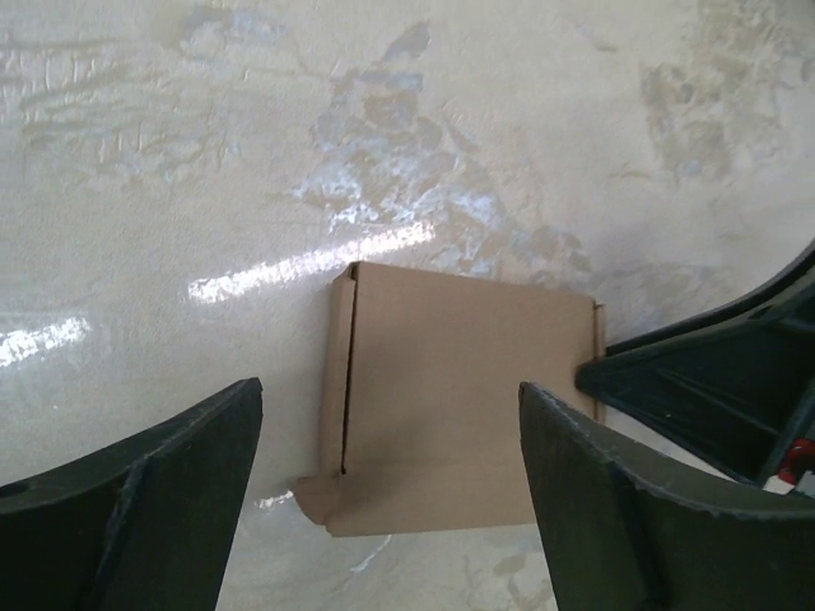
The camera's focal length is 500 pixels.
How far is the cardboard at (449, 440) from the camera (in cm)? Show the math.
Real size ~ 10.5 cm
Edges: (437, 530), (472, 279)
Size in the image = sqrt((472 - 437)**2 + (530 - 279)**2) = 253 px
Distance = focal length * real size / size in the image = 500 * 10.5 / 253 = 20.8 cm
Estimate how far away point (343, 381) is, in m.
0.196
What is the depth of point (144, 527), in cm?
8.3
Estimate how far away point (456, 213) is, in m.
0.249
